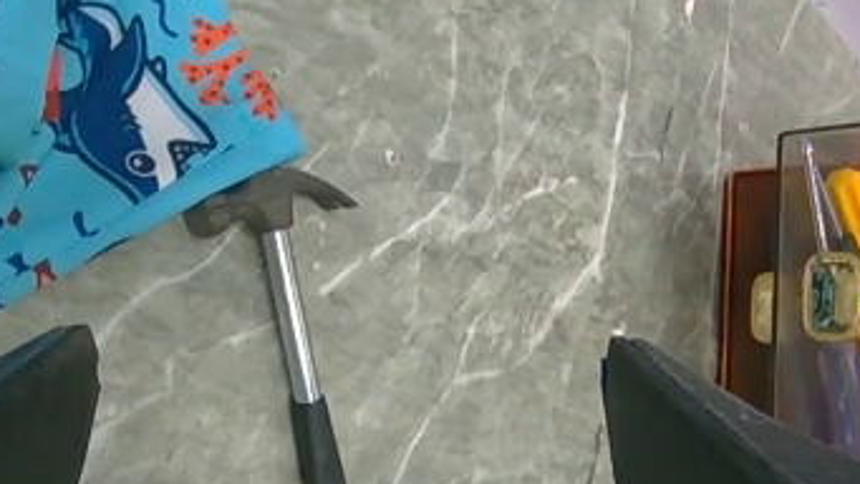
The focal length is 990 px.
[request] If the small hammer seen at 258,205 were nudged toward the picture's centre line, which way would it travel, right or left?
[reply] Right.
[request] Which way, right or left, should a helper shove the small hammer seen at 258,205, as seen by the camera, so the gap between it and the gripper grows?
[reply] Left.
